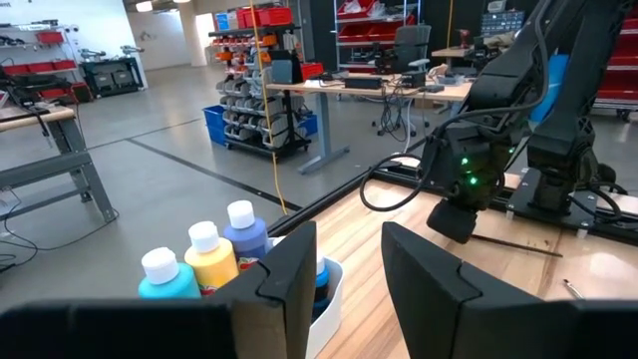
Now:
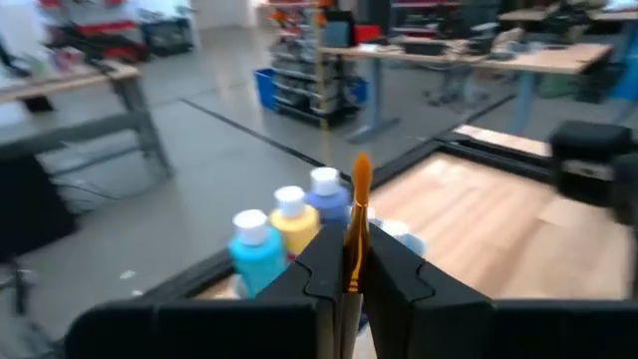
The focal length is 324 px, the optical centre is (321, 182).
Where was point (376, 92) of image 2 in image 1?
[324, 124]
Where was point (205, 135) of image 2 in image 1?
[153, 174]
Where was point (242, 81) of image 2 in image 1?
[192, 118]
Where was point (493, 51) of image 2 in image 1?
[426, 84]
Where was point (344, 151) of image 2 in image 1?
[296, 182]
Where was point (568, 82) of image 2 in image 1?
hidden
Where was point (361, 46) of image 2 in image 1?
[305, 82]
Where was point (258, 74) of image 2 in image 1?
[207, 111]
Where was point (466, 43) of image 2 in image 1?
[400, 77]
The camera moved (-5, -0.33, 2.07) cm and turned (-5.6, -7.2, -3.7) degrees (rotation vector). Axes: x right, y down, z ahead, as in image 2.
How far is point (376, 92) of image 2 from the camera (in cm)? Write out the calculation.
Same point in image 1: (324, 124)
Lens distortion: small
Corrected for the turn = (324, 124) rotated by (5.6, 7.2, 3.7) degrees = (370, 92)
Disparity in x = 370 − 376 = -6 px, too small to triangulate
Estimated depth ≈ 290.2 cm
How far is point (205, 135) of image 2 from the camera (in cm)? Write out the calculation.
Same point in image 1: (153, 174)
Lens distortion: small
Corrected for the turn = (153, 174) rotated by (5.6, 7.2, 3.7) degrees = (202, 134)
Disparity in x = 202 − 205 = -3 px, too small to triangulate
Estimated depth ≈ 327.1 cm
